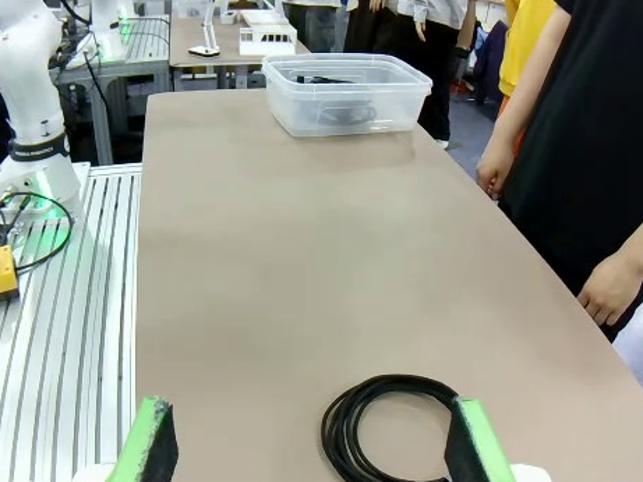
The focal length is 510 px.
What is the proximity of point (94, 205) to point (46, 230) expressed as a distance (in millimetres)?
123

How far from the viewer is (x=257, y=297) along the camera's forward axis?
611 millimetres

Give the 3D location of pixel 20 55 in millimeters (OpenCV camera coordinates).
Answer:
(-544, -354, 767)

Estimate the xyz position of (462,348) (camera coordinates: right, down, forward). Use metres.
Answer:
(0.168, 0.126, 0.572)

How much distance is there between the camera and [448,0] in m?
1.877

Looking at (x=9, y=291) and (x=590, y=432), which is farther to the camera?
(x=9, y=291)

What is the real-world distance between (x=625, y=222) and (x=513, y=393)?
0.424 metres

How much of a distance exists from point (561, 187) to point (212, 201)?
1.990 feet

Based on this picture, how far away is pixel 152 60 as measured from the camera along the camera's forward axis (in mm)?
1909

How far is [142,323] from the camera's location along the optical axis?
555 millimetres

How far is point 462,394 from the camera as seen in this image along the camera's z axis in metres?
0.517

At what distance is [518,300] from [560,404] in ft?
0.579

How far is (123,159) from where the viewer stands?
7.851 ft

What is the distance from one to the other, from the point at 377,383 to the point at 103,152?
78.22 inches

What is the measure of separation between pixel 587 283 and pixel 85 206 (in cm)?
99.1

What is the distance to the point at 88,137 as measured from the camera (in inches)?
95.68

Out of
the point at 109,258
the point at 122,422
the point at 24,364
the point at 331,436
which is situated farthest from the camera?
the point at 109,258

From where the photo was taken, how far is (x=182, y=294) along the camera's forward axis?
1.970ft

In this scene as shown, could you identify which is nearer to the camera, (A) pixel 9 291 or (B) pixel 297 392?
(B) pixel 297 392

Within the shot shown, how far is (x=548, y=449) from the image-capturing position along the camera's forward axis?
1.525 ft

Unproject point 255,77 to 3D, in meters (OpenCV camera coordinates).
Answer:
(-0.300, -0.773, 2.277)

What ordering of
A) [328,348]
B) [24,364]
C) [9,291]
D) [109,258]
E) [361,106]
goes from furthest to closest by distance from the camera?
[361,106]
[109,258]
[9,291]
[24,364]
[328,348]

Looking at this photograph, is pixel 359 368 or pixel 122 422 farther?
pixel 122 422
